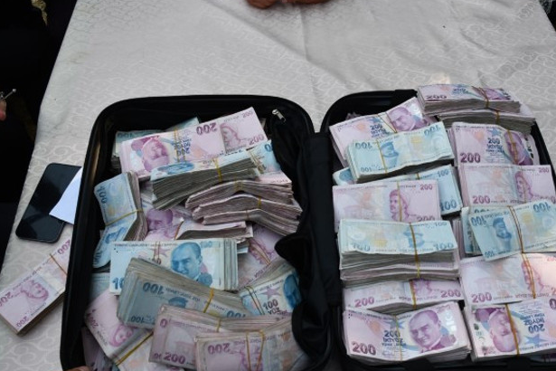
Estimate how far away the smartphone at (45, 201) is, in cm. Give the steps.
Opposite edges: (70, 164), (34, 241)
True size across the view ≈ 14.4 cm
Size in pixels = sqrt((70 - 34)^2 + (241 - 164)^2) = 85 px
Focal length ≈ 520 px
Depth = focal length * true size / size in pixels = 520 * 14.4 / 85 = 88.1 cm
